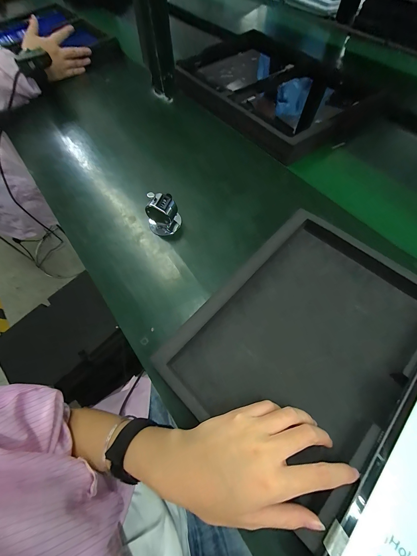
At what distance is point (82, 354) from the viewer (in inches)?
26.99

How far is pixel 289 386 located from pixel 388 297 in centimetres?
17.7

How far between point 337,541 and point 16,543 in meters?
0.240

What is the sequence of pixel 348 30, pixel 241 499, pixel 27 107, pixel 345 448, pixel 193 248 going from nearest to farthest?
pixel 241 499 < pixel 345 448 < pixel 193 248 < pixel 27 107 < pixel 348 30

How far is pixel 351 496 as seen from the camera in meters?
0.191

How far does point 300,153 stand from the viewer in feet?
1.377

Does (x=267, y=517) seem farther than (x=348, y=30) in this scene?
No

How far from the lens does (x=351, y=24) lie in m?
0.758

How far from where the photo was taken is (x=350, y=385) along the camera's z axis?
0.831 feet

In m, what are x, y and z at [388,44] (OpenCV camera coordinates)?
(0.592, -0.768, 0.738)

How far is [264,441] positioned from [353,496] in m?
0.089

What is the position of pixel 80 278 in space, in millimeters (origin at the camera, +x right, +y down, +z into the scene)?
(-462, 2, 810)

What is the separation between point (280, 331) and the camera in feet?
0.922

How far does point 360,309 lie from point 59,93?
0.998 m

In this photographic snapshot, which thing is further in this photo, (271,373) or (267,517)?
(271,373)

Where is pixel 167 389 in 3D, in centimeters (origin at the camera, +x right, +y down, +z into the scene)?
(-5.2, 14.1, 28.3)

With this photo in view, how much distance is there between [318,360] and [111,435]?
257mm

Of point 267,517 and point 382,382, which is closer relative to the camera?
point 267,517

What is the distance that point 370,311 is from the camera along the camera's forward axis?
0.288 m

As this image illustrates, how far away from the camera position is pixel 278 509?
7.23 inches

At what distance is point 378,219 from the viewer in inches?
22.04

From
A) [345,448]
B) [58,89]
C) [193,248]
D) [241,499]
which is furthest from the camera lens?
[58,89]

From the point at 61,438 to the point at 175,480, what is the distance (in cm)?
16.0
